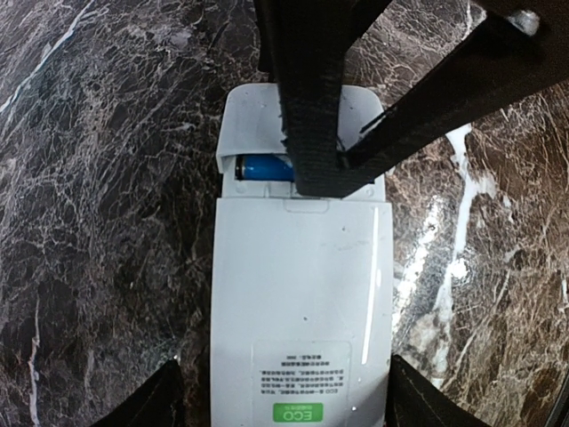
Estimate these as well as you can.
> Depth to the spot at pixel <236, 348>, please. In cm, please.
Close to 8.2 centimetres.
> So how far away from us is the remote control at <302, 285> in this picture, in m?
Approximately 0.085 metres.
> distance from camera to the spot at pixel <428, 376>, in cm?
Depth: 9.3 centimetres.
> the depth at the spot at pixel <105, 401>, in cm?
Approximately 9.4 centimetres.
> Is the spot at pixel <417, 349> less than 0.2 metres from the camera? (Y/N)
Y
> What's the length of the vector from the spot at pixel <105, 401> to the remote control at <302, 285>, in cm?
Roughly 9.5 centimetres in a straight line.
